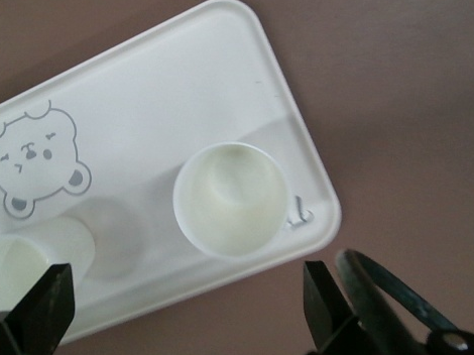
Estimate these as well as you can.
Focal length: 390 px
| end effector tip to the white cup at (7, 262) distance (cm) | 18.8 |
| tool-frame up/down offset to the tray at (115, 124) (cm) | up by 4.0 |
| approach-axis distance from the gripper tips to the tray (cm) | 18.3 |
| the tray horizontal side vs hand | left |
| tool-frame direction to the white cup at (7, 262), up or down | down |
